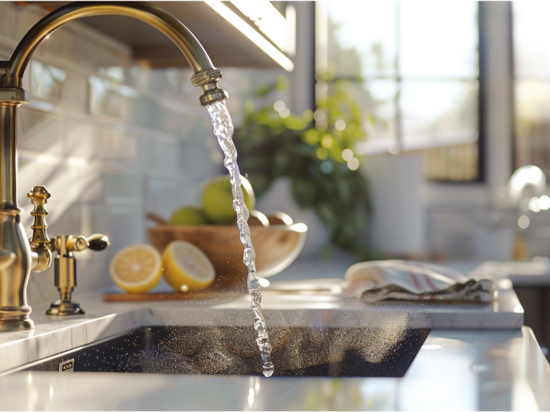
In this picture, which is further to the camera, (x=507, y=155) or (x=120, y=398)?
(x=507, y=155)

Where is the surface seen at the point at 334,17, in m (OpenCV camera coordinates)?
(0.24, -0.78, 2.64)

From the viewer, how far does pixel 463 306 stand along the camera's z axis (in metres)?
1.02

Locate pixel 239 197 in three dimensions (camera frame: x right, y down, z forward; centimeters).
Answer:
(-5, -1, 82)

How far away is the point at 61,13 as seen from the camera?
764 millimetres

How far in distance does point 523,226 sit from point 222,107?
1.85m

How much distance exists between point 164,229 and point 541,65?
6.40 feet

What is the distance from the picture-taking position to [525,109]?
8.44 feet

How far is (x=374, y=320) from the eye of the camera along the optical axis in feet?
3.23

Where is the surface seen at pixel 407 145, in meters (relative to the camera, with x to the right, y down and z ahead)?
(0.54, -0.24, 2.61)

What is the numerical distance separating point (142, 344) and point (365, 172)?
1.24 meters

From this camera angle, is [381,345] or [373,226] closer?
[381,345]

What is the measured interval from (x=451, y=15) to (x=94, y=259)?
6.36 feet

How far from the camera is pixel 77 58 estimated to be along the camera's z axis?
118cm

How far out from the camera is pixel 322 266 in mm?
1864

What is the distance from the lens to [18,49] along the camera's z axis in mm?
742

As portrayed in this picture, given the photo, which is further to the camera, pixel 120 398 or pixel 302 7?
pixel 302 7

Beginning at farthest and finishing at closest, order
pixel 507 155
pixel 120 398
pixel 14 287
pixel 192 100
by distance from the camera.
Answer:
1. pixel 507 155
2. pixel 192 100
3. pixel 14 287
4. pixel 120 398

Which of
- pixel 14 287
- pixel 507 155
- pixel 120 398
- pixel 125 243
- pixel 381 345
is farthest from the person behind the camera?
pixel 507 155

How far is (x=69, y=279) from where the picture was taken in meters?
0.92

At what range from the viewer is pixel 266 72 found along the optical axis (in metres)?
2.50

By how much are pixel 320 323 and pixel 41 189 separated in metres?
0.46

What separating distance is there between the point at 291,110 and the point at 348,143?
599 millimetres
